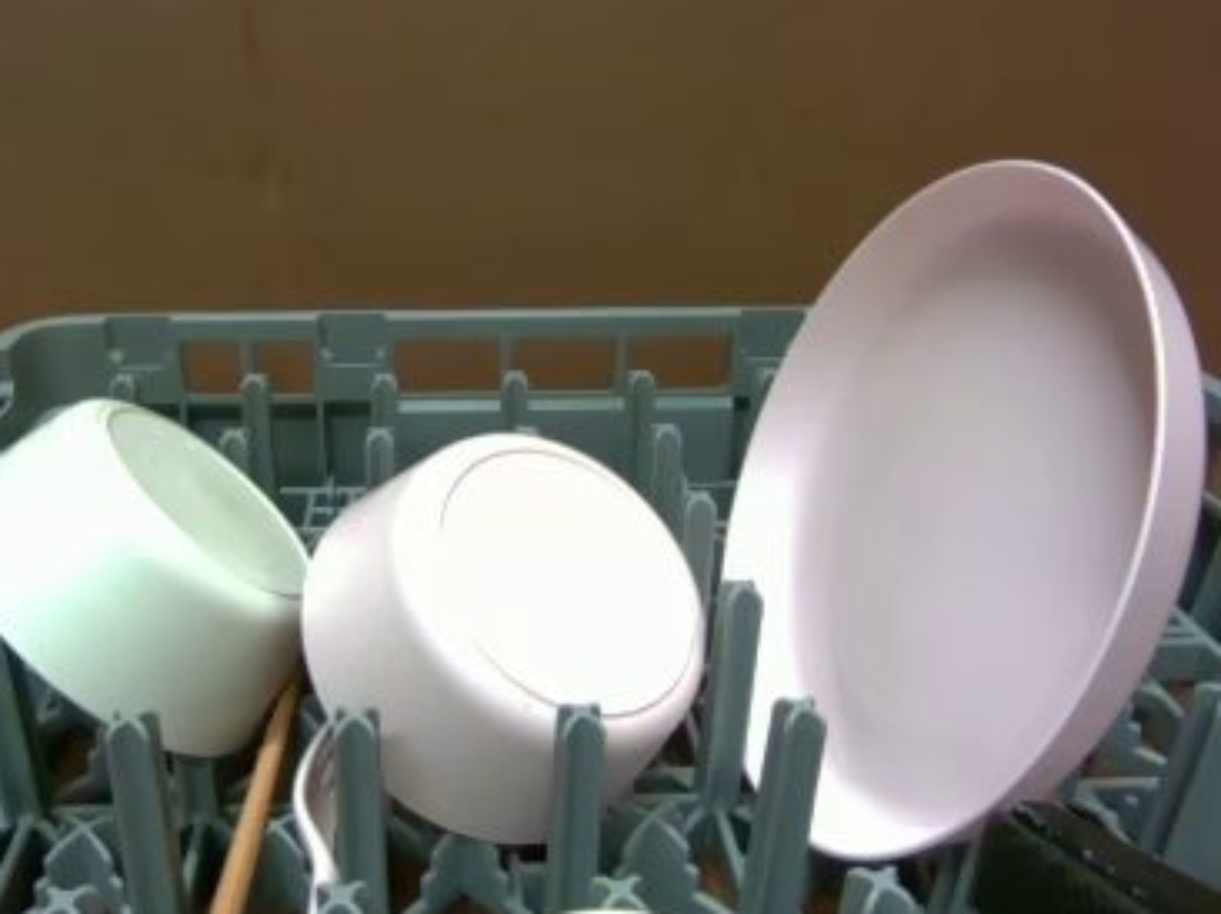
Q: How wide should I open the fingers to get around the small white cup at (121, 545) (metres)?
A: 0.104 m
